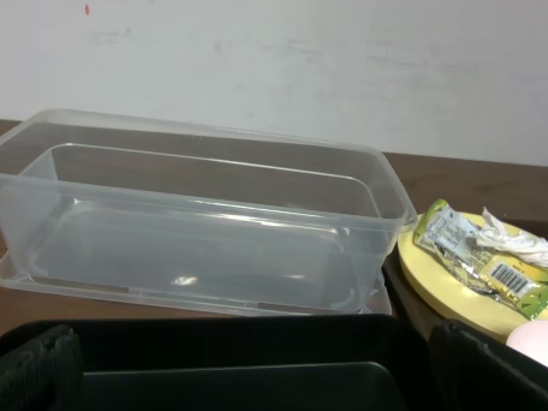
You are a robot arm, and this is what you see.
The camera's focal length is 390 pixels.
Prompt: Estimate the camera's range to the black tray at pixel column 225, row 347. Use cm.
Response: approx. 26.4 centimetres

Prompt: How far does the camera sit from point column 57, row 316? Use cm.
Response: approx. 28.7 centimetres

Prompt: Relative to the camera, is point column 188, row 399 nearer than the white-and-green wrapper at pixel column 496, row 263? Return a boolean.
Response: true

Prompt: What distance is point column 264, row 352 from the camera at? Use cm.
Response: approx. 27.3 centimetres

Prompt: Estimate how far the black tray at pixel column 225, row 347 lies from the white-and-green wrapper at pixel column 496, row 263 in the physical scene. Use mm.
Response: approx. 254 millimetres

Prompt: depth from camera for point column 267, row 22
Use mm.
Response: approx. 526 millimetres

